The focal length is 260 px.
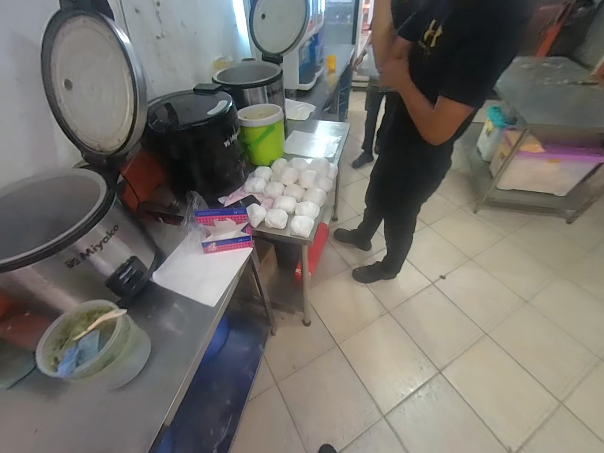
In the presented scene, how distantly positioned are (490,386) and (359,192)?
1.84 m

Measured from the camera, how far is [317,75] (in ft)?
6.61

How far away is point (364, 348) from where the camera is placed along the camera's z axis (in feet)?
4.94

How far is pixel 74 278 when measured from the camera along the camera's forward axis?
2.171 ft

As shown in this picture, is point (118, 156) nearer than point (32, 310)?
Yes

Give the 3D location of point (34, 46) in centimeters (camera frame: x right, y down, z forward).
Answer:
(-78.6, -53.0, 75.7)

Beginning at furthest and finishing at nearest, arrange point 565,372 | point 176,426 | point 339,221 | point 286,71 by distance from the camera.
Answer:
point 339,221, point 286,71, point 565,372, point 176,426

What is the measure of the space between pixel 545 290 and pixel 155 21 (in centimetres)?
268.6

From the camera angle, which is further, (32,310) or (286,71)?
(286,71)

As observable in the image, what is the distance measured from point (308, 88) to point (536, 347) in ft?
7.22

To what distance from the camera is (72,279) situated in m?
0.66

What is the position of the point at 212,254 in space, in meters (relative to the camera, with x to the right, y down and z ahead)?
(-0.326, 0.100, 0.936)

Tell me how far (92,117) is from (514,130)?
247.6 cm

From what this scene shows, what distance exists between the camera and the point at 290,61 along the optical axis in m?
1.74

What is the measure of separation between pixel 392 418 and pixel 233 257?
1.13 m

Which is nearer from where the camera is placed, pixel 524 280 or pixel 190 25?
pixel 190 25

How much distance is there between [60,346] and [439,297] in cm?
181.6

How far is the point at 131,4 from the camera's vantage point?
0.93m

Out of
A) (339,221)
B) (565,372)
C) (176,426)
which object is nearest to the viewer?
(176,426)

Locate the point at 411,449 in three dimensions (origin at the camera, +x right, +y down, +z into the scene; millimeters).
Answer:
(510, 1039, 1199)

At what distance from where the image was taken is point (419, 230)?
2.15m

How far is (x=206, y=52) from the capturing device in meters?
1.52

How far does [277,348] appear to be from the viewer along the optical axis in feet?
4.89
